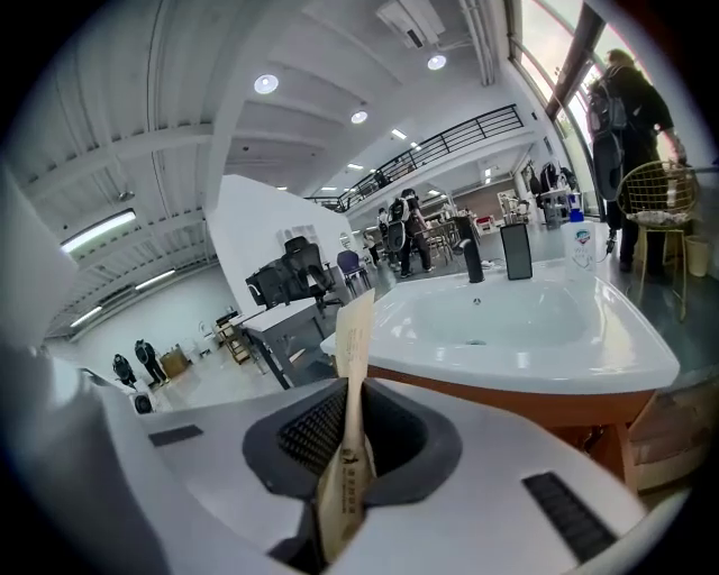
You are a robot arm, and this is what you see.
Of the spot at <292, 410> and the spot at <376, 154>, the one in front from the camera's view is the spot at <292, 410>.
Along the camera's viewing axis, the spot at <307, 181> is 6.82 m out.
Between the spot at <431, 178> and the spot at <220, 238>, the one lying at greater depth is the spot at <431, 178>.
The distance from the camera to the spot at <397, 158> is 5.24 m.
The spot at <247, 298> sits 2.51 m from the camera.
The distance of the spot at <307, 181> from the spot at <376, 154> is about 3.36 m.
